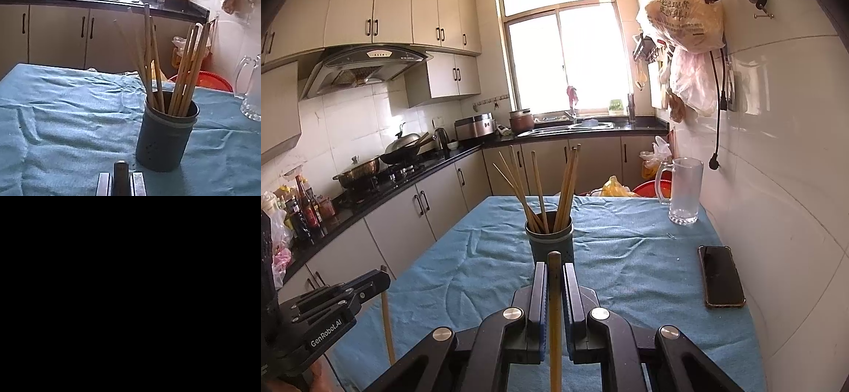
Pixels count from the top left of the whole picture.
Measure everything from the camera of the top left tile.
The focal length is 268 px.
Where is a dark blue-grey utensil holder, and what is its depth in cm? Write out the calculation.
Location: (165, 135)
Edges: (140, 128), (188, 139)
Size in pixels = sqrt((188 - 140)**2 + (139 - 128)**2) = 49 px
Real size ~ 7.2 cm
Depth = focal length * real size / size in pixels = 268 * 7.2 / 49 = 39.4 cm
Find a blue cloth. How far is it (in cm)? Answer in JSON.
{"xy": [45, 152], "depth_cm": 40.0}
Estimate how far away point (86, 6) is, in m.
1.470
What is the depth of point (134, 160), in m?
0.417
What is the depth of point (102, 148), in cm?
43.4
